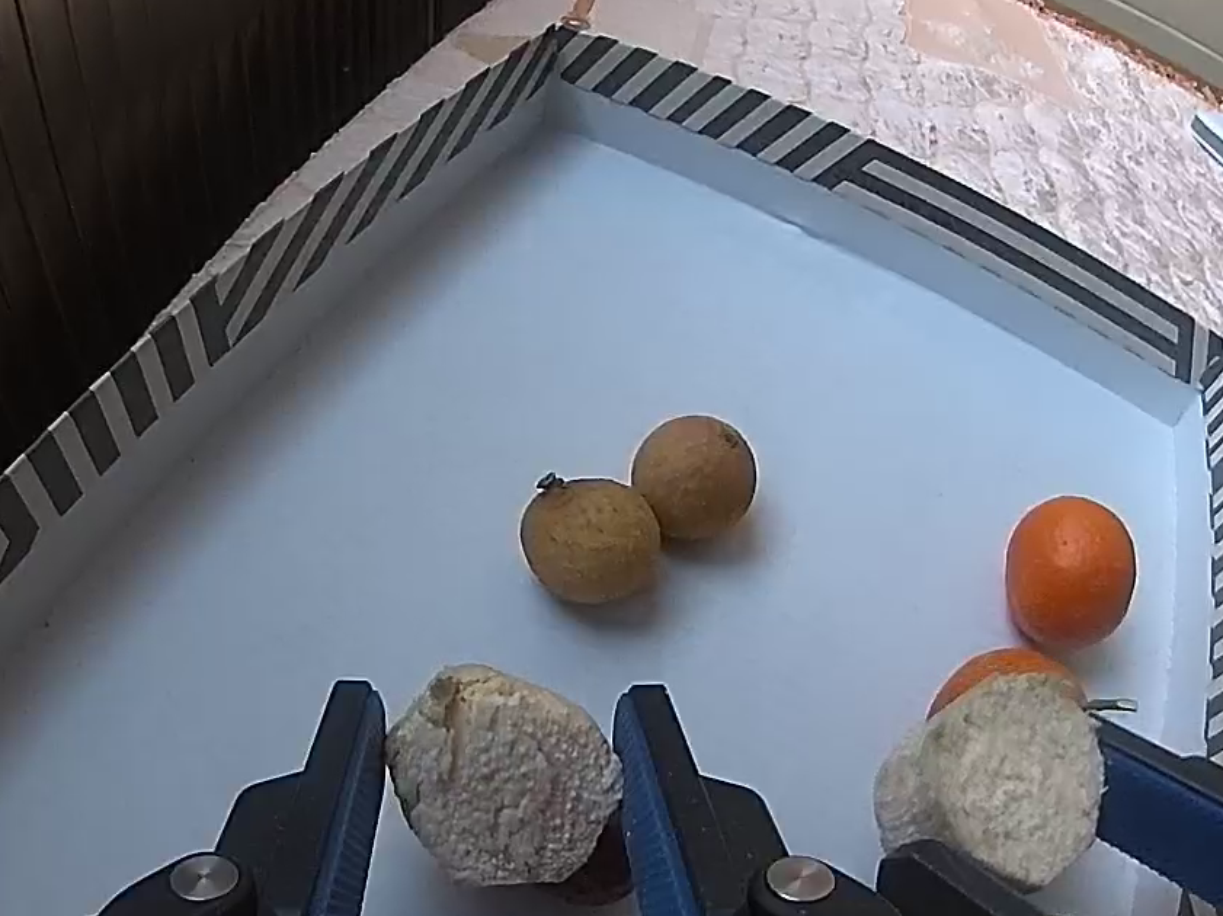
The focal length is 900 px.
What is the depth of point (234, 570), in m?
0.17
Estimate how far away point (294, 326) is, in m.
0.19
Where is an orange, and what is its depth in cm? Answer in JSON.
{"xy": [1068, 551], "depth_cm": 14.9}
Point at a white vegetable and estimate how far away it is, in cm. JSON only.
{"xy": [502, 774], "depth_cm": 10.9}
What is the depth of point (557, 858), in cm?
10.9
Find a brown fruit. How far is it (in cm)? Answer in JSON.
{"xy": [591, 538], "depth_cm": 15.2}
